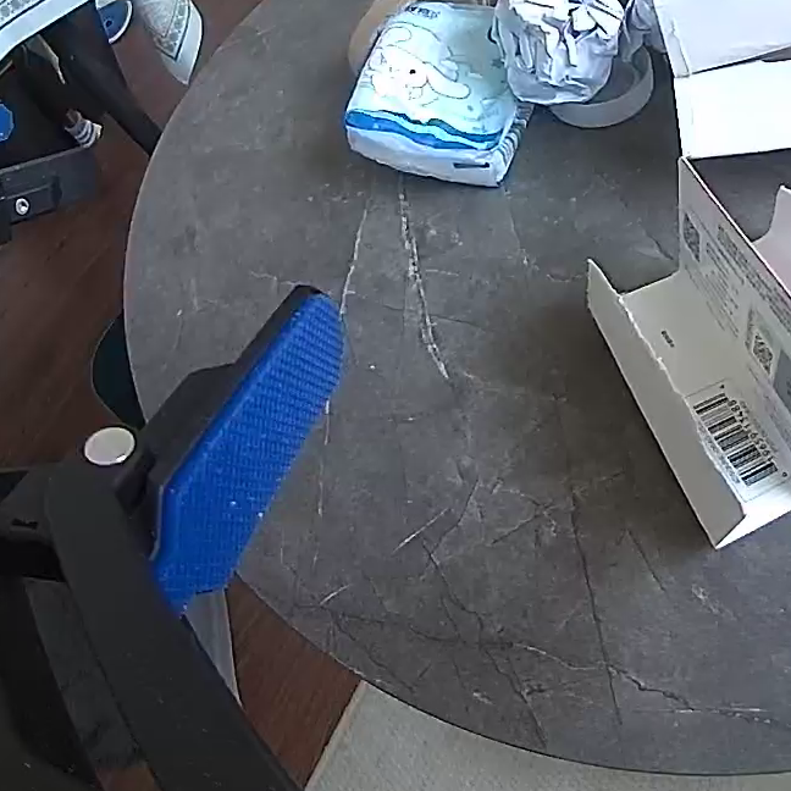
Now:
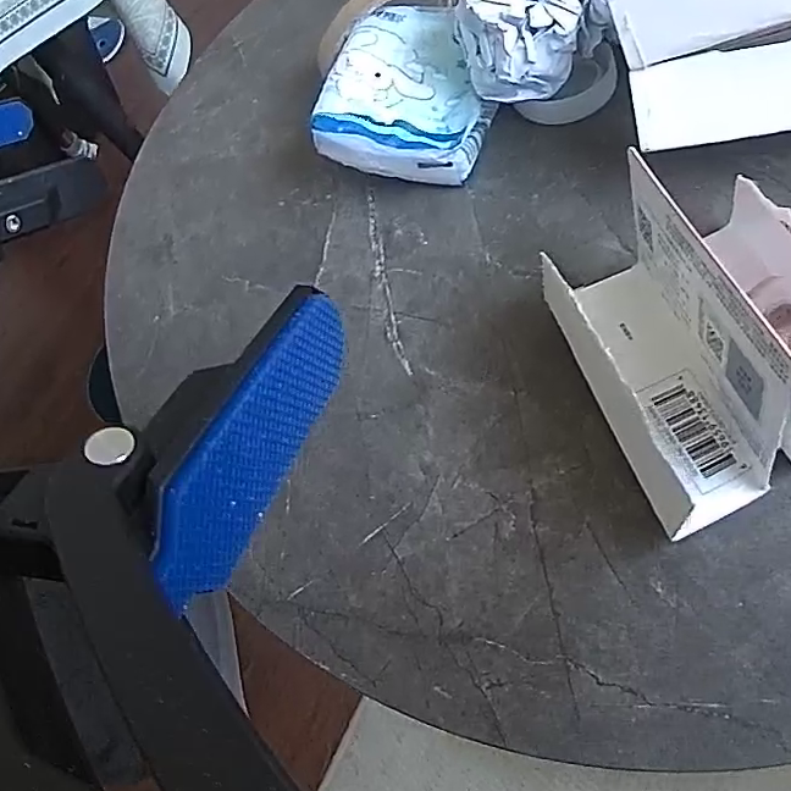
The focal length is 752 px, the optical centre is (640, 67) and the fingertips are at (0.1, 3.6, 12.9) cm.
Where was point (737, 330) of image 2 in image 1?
out of view
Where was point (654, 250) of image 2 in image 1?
[700, 259]
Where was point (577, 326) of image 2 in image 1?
[624, 333]
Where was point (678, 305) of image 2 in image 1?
[724, 314]
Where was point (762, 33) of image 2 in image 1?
out of view
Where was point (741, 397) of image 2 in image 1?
[789, 407]
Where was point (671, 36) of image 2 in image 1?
[717, 44]
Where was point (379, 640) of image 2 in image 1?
[416, 645]
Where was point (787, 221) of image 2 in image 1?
out of view
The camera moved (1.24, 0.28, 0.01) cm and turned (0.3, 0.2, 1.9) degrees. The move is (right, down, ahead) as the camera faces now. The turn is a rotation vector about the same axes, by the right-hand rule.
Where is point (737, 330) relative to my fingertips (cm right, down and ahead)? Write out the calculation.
In image 1: out of view, so can't triangulate
Depth ≈ 14.2 cm
Right of the camera ≈ 1.9 cm
Down from the camera ≈ 5.2 cm
From the fingertips = (right, down, depth) − fingertips = (1.9, 5.2, 14.2) − (0.1, 3.6, 12.9) = (1.8, 1.6, 1.3) cm
Between the fingers? no
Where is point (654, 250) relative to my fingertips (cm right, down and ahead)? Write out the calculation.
In image 1: (700, 259)
Lens distortion: small
Without the rotation = (700, 259) rotated by (-0.3, -0.2, -1.9) degrees = (704, 261)
Parallax in x = 704 − 654 = 50 px
Pixels from centre = 704 − 640 = 64 px
Depth = (focal length × move right − pixels from centre × move ahead) / parallax = (752 × 1.24 − 64 × 0.01) / 50 = (932.48 − 0.64) / 50 = 931.84 / 50 = 18.6 cm
Right of the camera = (x − centre x) × depth / focal length = (654 − 640) × 18.6 / 752 = 0.3 cm
Down from the camera = (y − centre y) × depth / focal length = (250 − 67) × 18.6 / 752 = 4.5 cm
From the fingertips = (right, down, depth) − fingertips = (0.3, 4.5, 18.6) − (0.1, 3.6, 12.9) = (0.2, 0.9, 5.7) cm
Between the fingers? no
